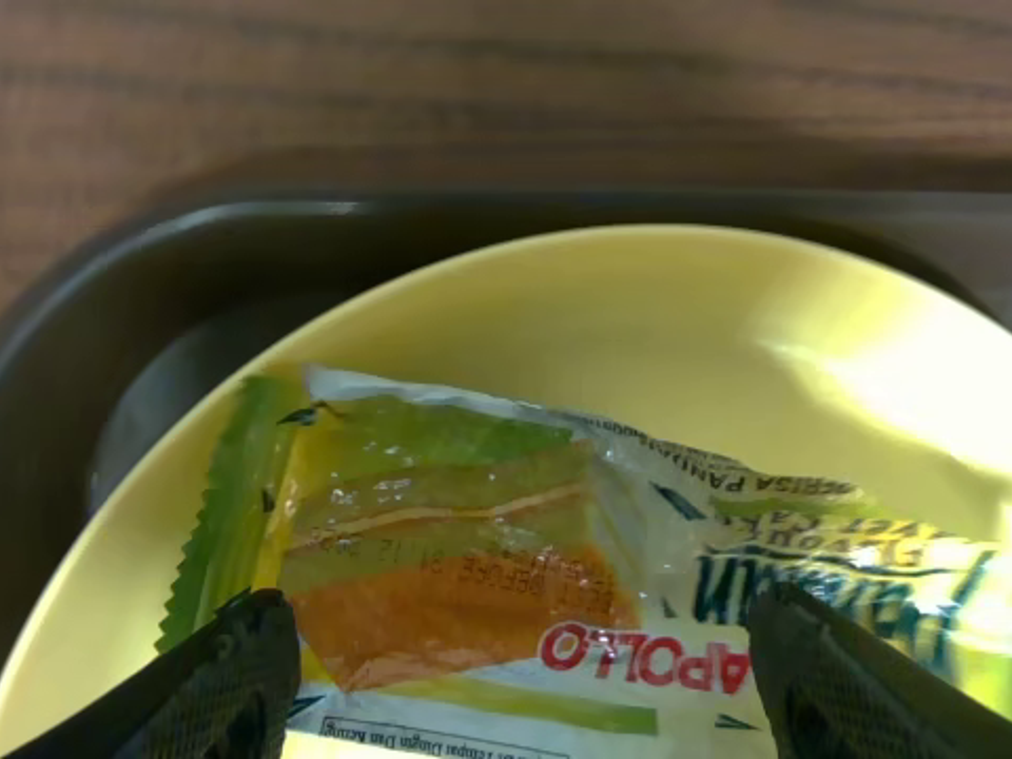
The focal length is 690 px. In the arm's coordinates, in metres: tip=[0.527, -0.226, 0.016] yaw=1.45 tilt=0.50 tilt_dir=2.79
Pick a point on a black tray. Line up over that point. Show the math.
Black tray: at (186, 287)
Going straight down, the gripper lands at: (510, 622)
Offset right in the image: about -0.049 m
Offset up in the image: about 0.047 m
Image right, in the arm's axes = (cos(yaw), sin(yaw)) = (cos(1.45), sin(1.45)) = (0.121, 0.993)
Image up, in the arm's axes = (-sin(yaw), cos(yaw)) = (-0.993, 0.121)
Move = offset right * image right + offset up * image up = -0.049 * (0.121, 0.993) + 0.047 * (-0.993, 0.121) = (-0.053, -0.043) m
Target = tip + move = (0.527, -0.226) + (-0.053, -0.043) = (0.474, -0.269) m
Length of the move = sqrt((-0.053)^2 + (-0.043)^2) = 0.068 m
Lined up to begin with (within 0.02 m)? 0.068 >= 0.02, so no
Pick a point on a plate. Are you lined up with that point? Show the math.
Plate: at (745, 340)
Going straight down, the gripper lands at: (510, 622)
Offset right in the image: about 0.037 m
Offset up in the image: about 0.041 m
Image right, in the arm's axes = (cos(yaw), sin(yaw)) = (cos(1.45), sin(1.45)) = (0.121, 0.993)
Image up, in the arm's axes = (-sin(yaw), cos(yaw)) = (-0.993, 0.121)
Move = offset right * image right + offset up * image up = 0.037 * (0.121, 0.993) + 0.041 * (-0.993, 0.121) = (-0.036, 0.042) m
Target = tip + move = (0.527, -0.226) + (-0.036, 0.042) = (0.491, -0.184) m
Length of the move = sqrt((-0.036)^2 + 0.042^2) = 0.055 m
Lined up (within 0.02 m)? 0.055 >= 0.02, so no
